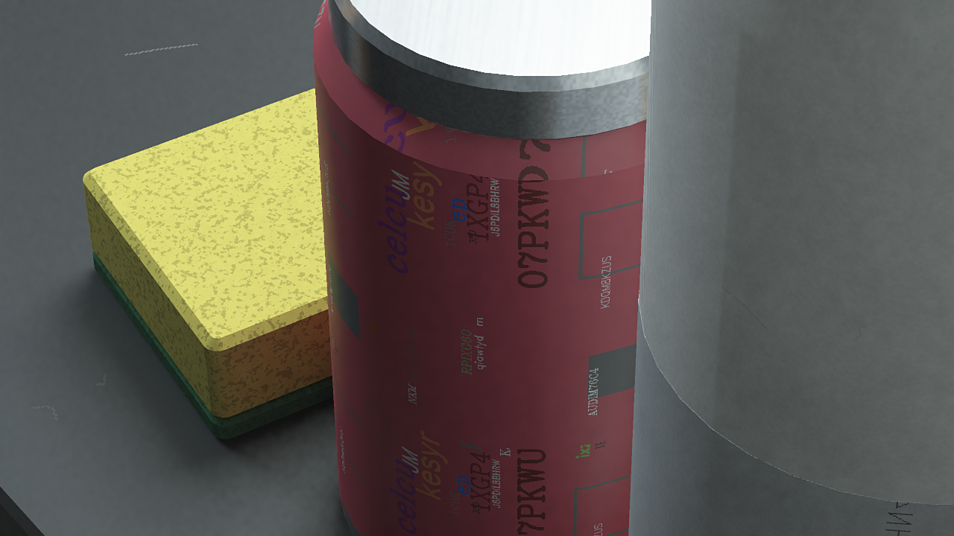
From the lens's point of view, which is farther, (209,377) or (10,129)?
(10,129)

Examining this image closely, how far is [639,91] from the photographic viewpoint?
0.514 m

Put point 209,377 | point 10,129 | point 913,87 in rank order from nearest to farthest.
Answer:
point 913,87 < point 209,377 < point 10,129

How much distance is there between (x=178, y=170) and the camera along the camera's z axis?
673 mm

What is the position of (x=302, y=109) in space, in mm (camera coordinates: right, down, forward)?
(-43, -39, 690)

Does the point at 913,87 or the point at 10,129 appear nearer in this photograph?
the point at 913,87

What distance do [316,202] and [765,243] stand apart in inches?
10.79

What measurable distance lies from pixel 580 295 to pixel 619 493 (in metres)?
0.059

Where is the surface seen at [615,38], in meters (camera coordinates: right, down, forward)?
(0.025, -0.042, 0.516)

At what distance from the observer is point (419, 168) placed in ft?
1.718

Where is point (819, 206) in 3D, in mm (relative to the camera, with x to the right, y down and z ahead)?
(47, -8, 391)

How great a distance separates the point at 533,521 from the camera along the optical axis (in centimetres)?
58.0

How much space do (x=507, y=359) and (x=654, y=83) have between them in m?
0.141

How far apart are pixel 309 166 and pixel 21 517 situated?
0.109m

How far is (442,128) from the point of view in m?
0.521

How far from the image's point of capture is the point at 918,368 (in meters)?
0.405

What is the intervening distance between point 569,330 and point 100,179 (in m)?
0.169

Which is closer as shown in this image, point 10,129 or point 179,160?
point 179,160

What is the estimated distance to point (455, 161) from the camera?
52.0 centimetres

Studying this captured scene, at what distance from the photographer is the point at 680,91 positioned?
404 mm

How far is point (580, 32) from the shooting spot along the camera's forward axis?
51.7 centimetres

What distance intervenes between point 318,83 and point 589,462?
0.313ft

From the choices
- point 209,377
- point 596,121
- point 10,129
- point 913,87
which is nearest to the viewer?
point 913,87
